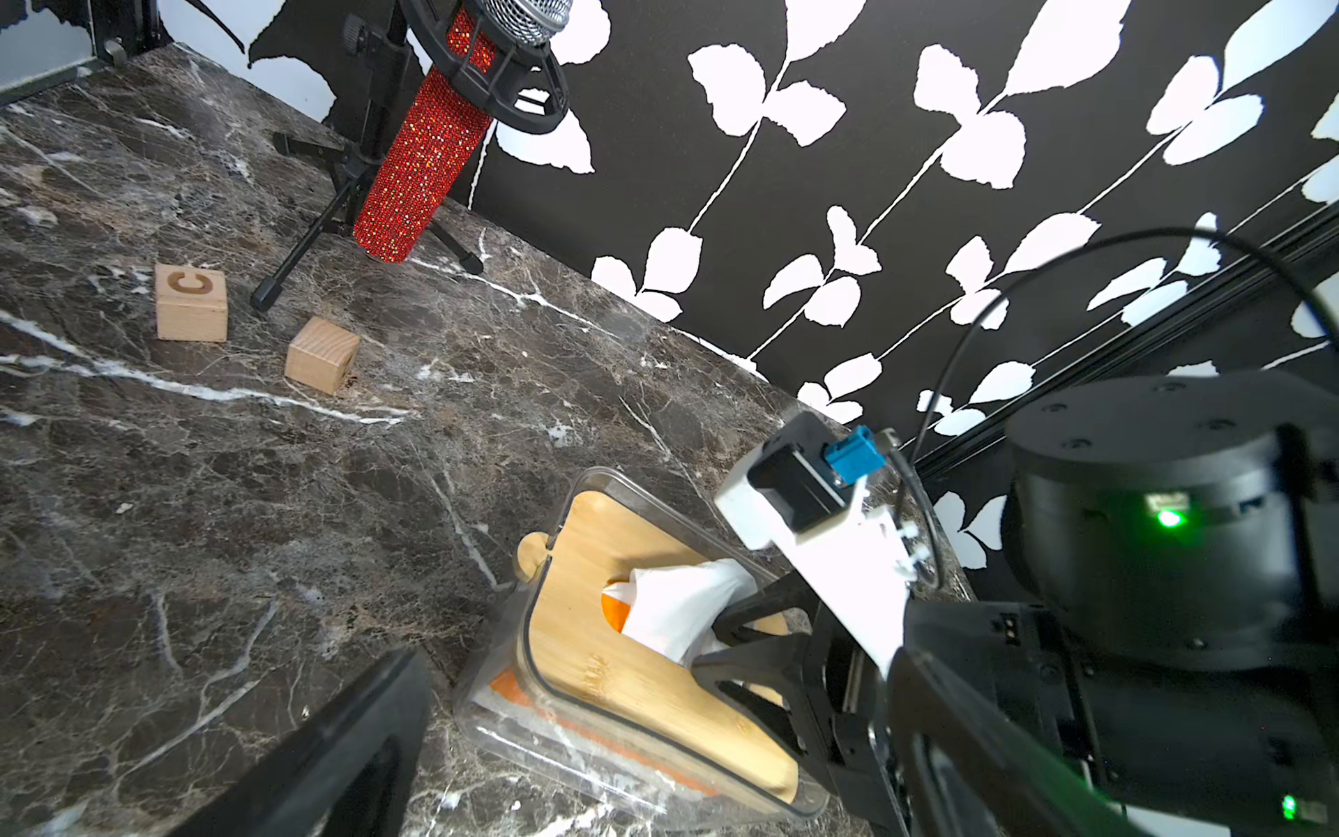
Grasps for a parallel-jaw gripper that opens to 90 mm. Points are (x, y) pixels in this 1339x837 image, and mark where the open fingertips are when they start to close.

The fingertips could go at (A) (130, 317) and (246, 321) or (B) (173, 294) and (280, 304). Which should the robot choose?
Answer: A

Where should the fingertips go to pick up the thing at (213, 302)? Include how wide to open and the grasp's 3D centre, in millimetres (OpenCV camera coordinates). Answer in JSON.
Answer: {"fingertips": [[129, 311], [248, 321]], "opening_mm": 51, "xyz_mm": [-282, -51, 284]}

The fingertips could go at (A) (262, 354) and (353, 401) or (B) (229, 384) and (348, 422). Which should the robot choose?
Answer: A

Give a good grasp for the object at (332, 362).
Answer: [[277, 347], [362, 382]]

